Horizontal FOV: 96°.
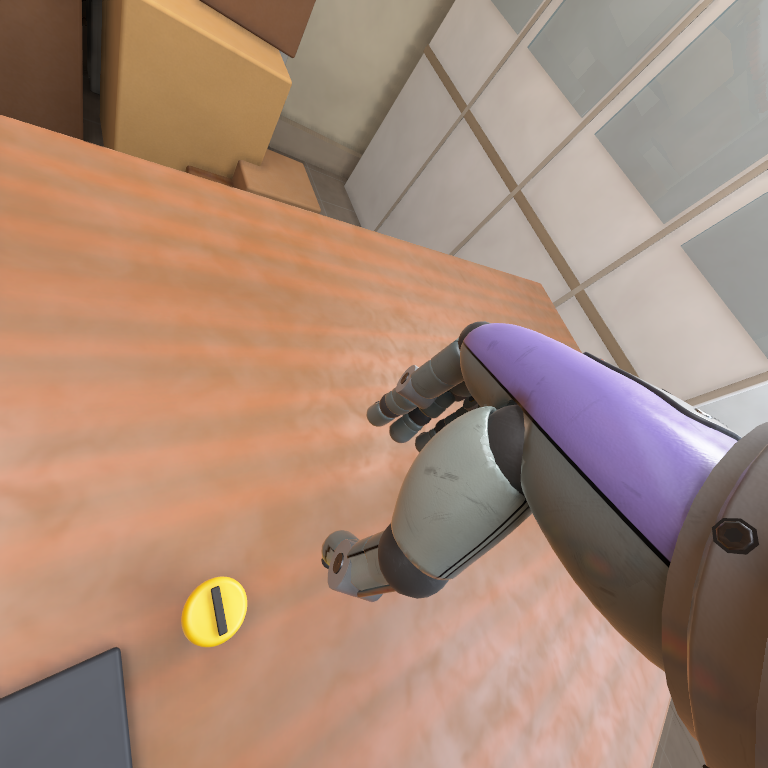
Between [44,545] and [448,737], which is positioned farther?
[448,737]

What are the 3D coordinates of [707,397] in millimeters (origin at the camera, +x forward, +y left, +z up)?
(1157, -1081, -45)

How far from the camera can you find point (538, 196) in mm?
1528

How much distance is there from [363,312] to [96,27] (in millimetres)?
1995

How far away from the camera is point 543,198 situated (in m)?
1.513

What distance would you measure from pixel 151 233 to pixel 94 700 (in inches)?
14.50

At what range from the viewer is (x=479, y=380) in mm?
102

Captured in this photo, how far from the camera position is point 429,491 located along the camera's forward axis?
85mm

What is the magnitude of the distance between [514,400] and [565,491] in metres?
0.027

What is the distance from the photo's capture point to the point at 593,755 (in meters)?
0.375

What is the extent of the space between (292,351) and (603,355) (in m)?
1.395

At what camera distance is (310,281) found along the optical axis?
454 millimetres

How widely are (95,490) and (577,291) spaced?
1.620 m

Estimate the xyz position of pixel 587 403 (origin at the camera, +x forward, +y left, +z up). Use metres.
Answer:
(0.067, -0.040, -0.004)

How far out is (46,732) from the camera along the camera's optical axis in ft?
0.568

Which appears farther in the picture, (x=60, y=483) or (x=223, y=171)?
(x=223, y=171)

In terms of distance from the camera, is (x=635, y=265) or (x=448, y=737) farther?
(x=635, y=265)

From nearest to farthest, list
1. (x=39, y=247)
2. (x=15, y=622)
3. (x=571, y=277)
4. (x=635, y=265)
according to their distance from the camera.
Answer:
(x=15, y=622) < (x=39, y=247) < (x=635, y=265) < (x=571, y=277)

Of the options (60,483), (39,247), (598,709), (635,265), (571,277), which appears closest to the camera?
(60,483)

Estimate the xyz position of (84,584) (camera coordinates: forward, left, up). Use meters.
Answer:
(0.211, 0.182, -0.122)

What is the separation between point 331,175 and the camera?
2525 millimetres

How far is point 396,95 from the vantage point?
227.1cm

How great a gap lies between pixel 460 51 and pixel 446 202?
722 mm
